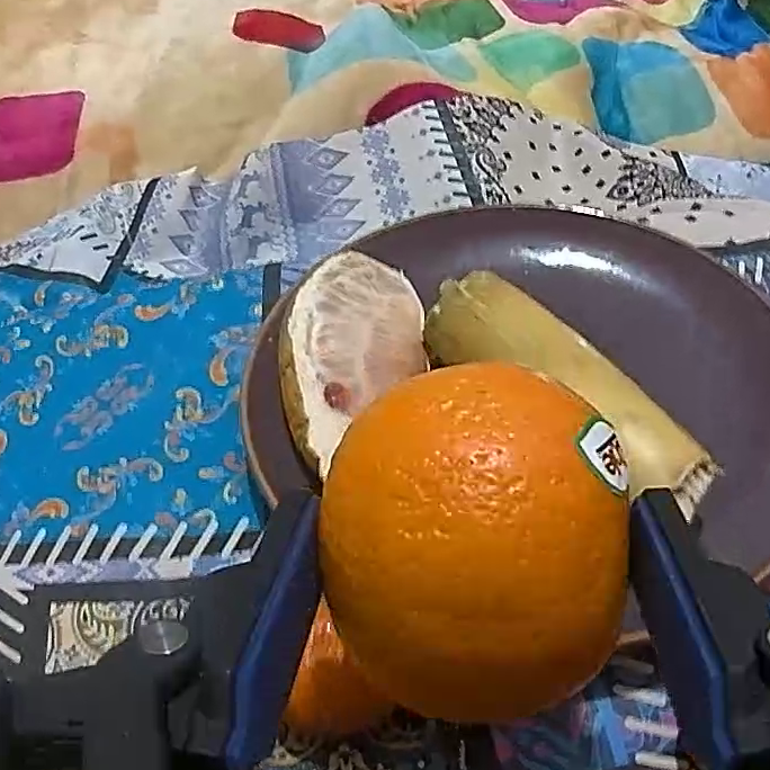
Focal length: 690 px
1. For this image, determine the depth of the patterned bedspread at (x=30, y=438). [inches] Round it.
Depth: 8 in.
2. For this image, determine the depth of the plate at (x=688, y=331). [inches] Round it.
Depth: 10 in.
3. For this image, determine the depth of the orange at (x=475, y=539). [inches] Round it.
Depth: 4 in.
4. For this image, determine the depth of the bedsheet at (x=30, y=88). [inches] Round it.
Depth: 18 in.
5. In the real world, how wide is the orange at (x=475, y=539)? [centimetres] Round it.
About 5 cm across.
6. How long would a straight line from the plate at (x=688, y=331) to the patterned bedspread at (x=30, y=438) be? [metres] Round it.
It's about 0.25 m.
